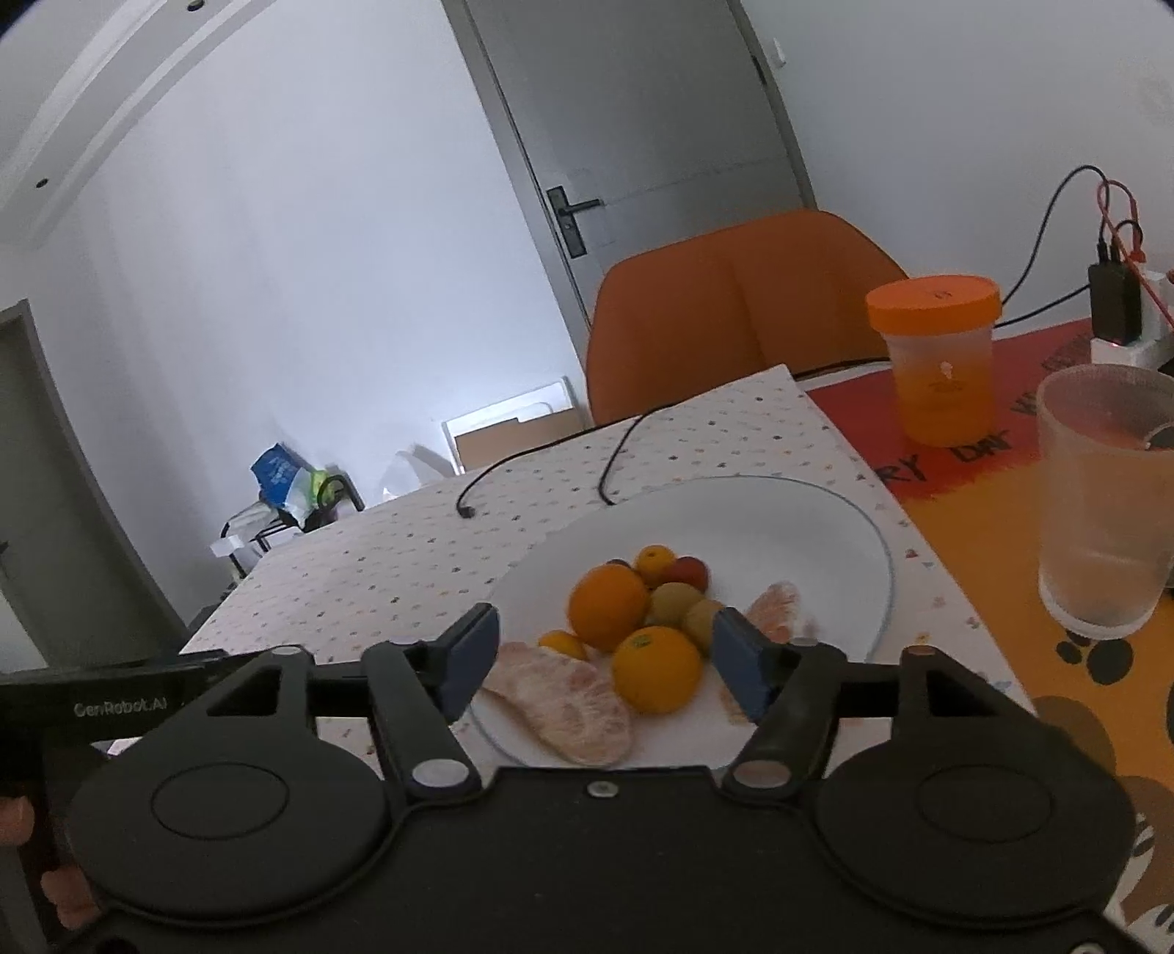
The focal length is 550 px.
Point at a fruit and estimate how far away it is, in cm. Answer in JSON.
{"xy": [658, 667], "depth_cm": 21.5}
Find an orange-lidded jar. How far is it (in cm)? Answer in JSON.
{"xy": [935, 323], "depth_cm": 28.7}
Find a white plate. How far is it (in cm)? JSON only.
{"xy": [760, 531], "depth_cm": 29.4}
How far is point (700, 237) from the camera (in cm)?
72.8
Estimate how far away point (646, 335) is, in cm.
70.4
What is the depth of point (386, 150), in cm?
144.2
